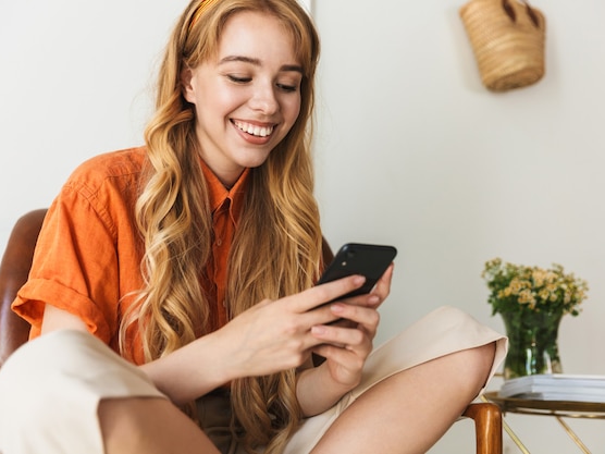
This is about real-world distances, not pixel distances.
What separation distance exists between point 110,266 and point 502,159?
4.68 feet

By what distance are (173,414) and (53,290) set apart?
46 centimetres

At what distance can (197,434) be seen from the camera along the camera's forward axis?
94 centimetres

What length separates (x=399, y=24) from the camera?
2.31 meters

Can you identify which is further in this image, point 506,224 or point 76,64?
point 506,224

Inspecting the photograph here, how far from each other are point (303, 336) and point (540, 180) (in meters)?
1.55

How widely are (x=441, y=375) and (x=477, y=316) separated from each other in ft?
3.98

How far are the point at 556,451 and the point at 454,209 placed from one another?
79cm

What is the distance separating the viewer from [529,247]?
2.44 metres

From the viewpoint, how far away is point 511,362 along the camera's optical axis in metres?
1.99

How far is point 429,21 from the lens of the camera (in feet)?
7.72

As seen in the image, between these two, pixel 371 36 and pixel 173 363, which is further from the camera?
pixel 371 36

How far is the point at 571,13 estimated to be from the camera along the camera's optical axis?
2.53 m

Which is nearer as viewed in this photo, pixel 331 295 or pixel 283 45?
pixel 331 295

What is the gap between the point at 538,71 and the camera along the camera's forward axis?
2.35 meters

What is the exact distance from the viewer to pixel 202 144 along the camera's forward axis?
156cm

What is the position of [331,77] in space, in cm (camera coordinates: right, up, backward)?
(8, 40, -222)

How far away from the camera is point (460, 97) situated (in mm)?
2380

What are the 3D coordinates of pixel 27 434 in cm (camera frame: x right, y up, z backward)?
(-27, -21, -82)

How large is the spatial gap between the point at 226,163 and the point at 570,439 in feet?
4.93

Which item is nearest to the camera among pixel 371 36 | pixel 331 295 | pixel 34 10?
pixel 331 295

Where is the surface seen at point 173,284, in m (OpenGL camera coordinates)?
(-0.22, -0.10, -1.41)

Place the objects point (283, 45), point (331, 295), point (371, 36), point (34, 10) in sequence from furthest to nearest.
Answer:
point (371, 36) → point (34, 10) → point (283, 45) → point (331, 295)
